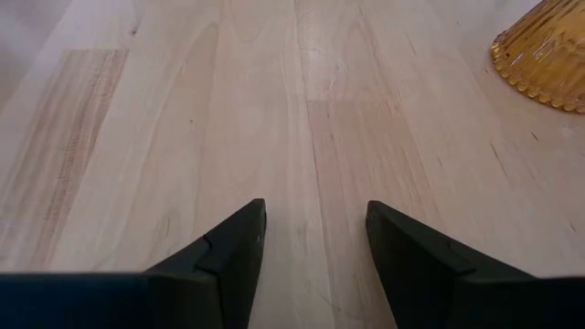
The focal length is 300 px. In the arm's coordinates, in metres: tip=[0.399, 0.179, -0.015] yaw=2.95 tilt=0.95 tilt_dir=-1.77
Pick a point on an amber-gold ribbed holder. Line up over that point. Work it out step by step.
Amber-gold ribbed holder: pixel (537, 49)
Where the gripper would land: (319, 220)
Offset right in the image: about 0.113 m
Offset up in the image: about 0.088 m
Image right, in the arm's axes = (cos(yaw), sin(yaw)) = (cos(2.95), sin(2.95)) = (-0.982, 0.190)
Image up, in the arm's axes = (-sin(yaw), cos(yaw)) = (-0.190, -0.982)
Move = offset right * image right + offset up * image up = 0.113 * (-0.982, 0.190) + 0.088 * (-0.190, -0.982) = (-0.128, -0.065) m
Target = tip + move = (0.399, 0.179) + (-0.128, -0.065) = (0.271, 0.114) m
Length of the move = sqrt((-0.128)^2 + (-0.065)^2) = 0.144 m
Lined up to begin with (within 0.02 m)? 0.144 >= 0.02, so no
